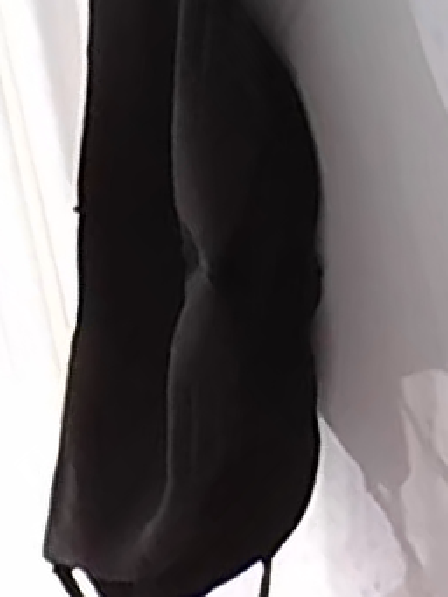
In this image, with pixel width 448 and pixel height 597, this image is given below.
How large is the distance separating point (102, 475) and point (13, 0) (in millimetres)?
187

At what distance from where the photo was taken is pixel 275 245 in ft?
0.959

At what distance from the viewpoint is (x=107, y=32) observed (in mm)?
298

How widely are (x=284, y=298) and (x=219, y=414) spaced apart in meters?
0.035

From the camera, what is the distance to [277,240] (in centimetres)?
29.3

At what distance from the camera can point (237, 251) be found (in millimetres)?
279

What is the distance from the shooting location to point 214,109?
0.882 feet

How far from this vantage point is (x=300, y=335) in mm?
303

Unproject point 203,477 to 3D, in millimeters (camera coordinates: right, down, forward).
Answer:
(-5, 47, 298)

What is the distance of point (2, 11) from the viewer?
0.408 metres

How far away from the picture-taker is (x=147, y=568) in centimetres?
31.3

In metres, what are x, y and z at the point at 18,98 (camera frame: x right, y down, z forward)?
(-0.078, -0.076, 0.418)

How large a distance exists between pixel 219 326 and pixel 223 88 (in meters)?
0.060

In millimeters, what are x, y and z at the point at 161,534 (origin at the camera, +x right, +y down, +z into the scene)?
(-16, 63, 307)

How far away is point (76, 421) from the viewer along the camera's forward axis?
1.086 feet
